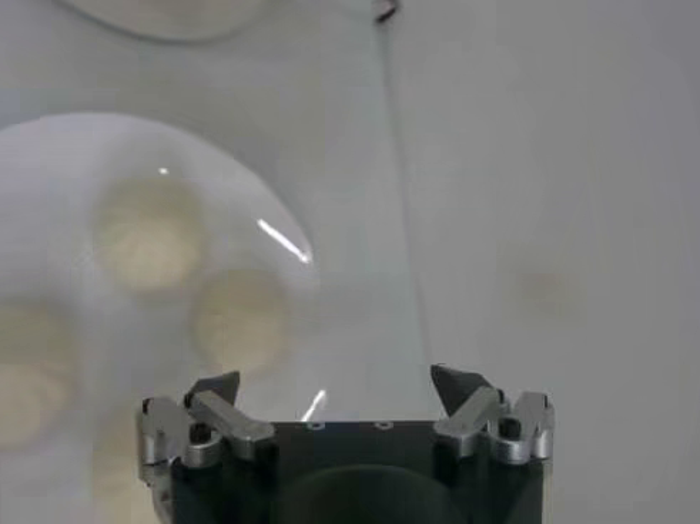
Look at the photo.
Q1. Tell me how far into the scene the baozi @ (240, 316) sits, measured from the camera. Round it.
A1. Maybe 38 cm.

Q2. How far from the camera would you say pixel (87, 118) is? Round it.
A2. Maybe 31 cm.

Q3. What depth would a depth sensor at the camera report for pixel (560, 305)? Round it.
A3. It's 43 cm away.

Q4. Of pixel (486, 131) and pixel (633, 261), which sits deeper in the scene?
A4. Pixel (486, 131) is the farther one.

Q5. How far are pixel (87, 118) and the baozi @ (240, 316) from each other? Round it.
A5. The distance is about 18 cm.

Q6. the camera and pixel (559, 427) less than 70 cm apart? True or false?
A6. True.

